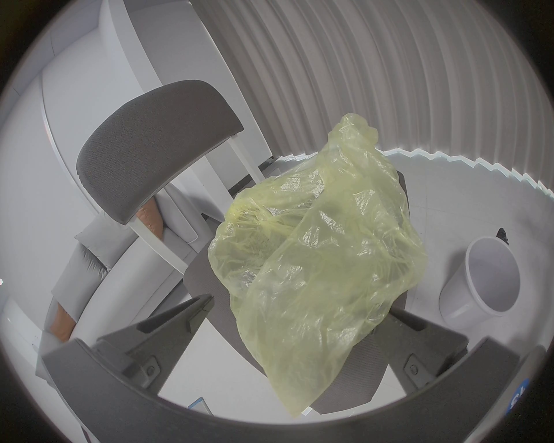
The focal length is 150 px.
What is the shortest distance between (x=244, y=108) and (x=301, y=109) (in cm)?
75.8

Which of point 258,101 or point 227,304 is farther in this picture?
point 258,101

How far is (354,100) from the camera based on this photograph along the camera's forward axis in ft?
3.08

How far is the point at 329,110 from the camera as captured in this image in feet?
3.75

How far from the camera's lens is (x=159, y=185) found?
0.24m

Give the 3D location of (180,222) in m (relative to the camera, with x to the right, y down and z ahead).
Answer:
(-0.517, 0.002, 0.715)

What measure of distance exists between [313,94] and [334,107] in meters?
0.24

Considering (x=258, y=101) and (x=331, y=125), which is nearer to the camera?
(x=331, y=125)

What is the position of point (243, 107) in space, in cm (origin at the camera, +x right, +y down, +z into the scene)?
(-42.3, -143.3, 156.0)

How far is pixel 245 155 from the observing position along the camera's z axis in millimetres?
433

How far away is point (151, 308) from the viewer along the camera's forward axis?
25.92 inches

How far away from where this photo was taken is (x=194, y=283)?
9.65 inches

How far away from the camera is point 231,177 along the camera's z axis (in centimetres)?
167.6

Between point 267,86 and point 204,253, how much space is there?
5.970 ft

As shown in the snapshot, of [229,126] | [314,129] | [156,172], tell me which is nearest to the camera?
[156,172]

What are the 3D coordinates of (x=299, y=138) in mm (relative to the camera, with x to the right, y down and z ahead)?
(252, -965, 1582)

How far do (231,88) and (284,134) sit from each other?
0.89 m

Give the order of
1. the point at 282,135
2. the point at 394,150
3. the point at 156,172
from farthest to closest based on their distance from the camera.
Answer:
the point at 282,135
the point at 394,150
the point at 156,172

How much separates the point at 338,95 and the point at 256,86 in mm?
952

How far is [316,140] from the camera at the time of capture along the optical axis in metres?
1.45

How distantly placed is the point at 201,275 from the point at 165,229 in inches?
25.18

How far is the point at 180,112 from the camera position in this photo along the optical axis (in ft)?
0.80

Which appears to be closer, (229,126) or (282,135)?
(229,126)
